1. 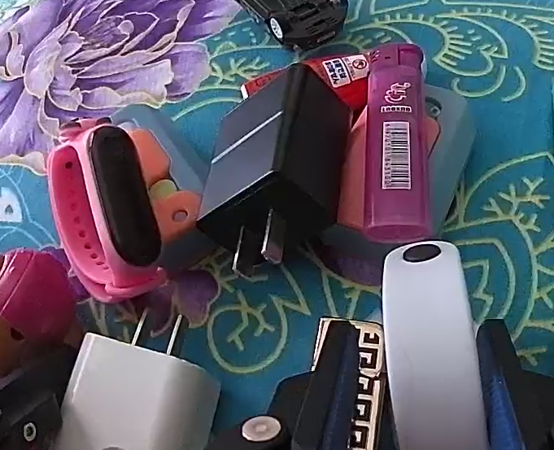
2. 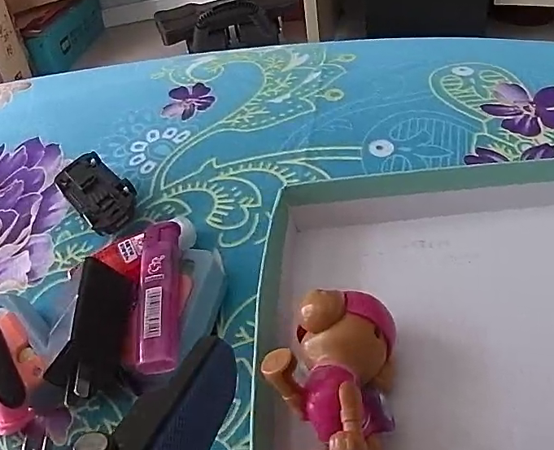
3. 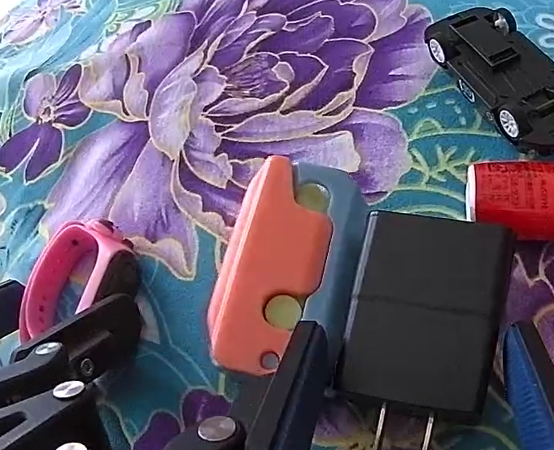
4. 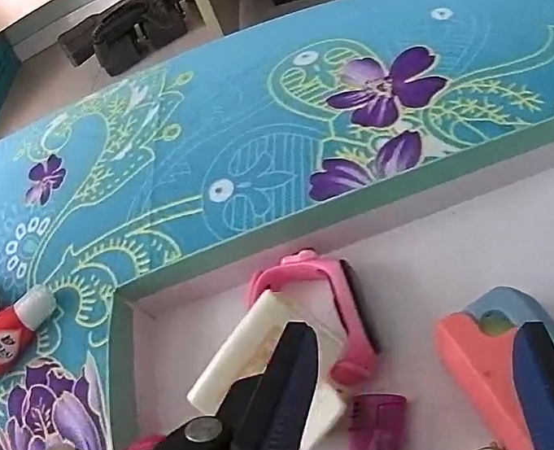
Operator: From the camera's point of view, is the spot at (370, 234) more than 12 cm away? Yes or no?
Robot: Yes
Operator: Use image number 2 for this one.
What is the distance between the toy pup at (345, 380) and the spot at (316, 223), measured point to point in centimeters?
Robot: Close to 11.2 cm.
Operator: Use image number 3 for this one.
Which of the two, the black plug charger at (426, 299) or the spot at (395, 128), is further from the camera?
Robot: The spot at (395, 128), I'd say.
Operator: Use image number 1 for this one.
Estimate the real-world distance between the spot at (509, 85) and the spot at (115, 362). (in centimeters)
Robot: My estimate is 18.3 cm.
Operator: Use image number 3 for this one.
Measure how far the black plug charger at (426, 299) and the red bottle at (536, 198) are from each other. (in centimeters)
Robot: It comes to 4.9 cm.
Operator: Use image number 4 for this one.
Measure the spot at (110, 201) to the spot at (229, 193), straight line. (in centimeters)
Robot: Looks like 8.7 cm.
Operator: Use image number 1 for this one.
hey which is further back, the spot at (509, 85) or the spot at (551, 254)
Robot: It would be the spot at (509, 85).
